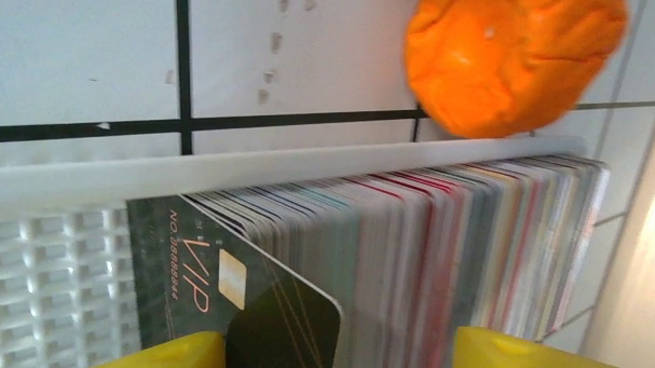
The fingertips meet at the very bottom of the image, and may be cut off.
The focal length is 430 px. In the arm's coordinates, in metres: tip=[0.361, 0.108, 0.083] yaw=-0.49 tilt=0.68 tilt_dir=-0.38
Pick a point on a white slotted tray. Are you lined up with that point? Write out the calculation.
White slotted tray: at (49, 275)
Where the gripper would land, going straight down: (209, 239)
Gap right in the image ≈ -0.045 m
Gap up in the image ≈ 0.004 m
Image right, in the arm's axes = (cos(yaw), sin(yaw)) = (cos(-0.49), sin(-0.49)) = (0.882, -0.471)
Image up, in the arm's axes = (-sin(yaw), cos(yaw)) = (0.471, 0.882)
Move = gap right × image right + gap up × image up = -0.045 × (0.882, -0.471) + 0.004 × (0.471, 0.882) = (-0.038, 0.025) m
New position = tip + move = (0.361, 0.108) + (-0.038, 0.025) = (0.323, 0.133) m
Distance to move = √((-0.038)² + 0.025²) = 0.045 m
Lined up (within 0.02 m)? 0.045 ≥ 0.02, so no
